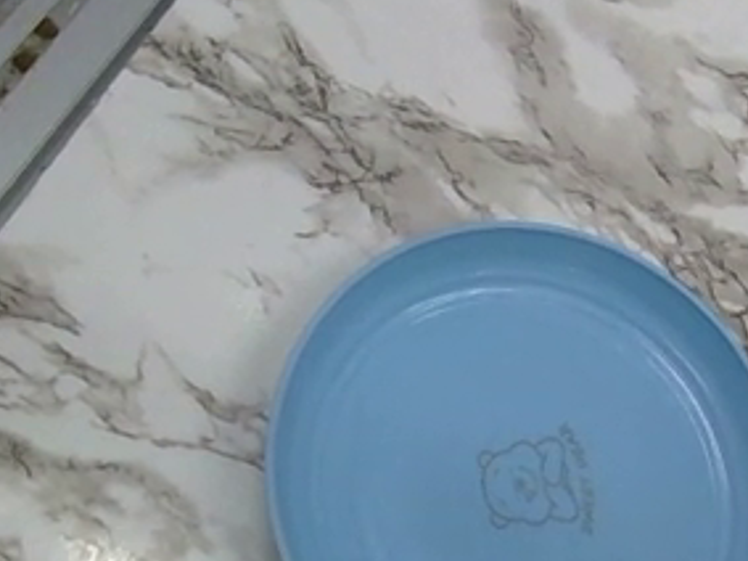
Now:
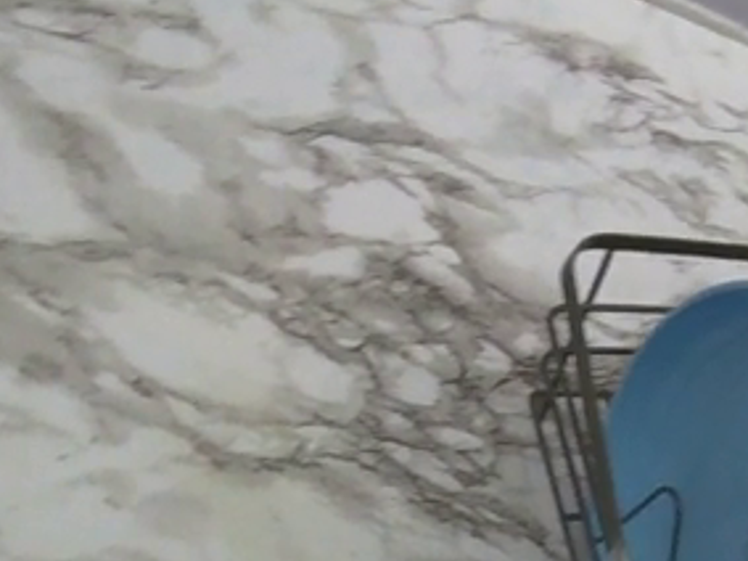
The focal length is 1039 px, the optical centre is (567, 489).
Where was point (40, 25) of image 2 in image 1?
out of view
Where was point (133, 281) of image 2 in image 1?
[545, 192]
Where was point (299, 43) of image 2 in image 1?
out of view
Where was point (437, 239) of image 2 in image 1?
out of view
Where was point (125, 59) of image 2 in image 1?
out of view
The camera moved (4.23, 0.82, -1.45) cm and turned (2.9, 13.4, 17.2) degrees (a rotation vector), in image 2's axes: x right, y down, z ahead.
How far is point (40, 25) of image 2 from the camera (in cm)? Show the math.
Match in image 1: out of view, so can't triangulate
Estimated depth ≈ 47.5 cm
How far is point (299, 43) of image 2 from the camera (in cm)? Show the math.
Match in image 1: out of view, so can't triangulate
Estimated depth ≈ 53.9 cm
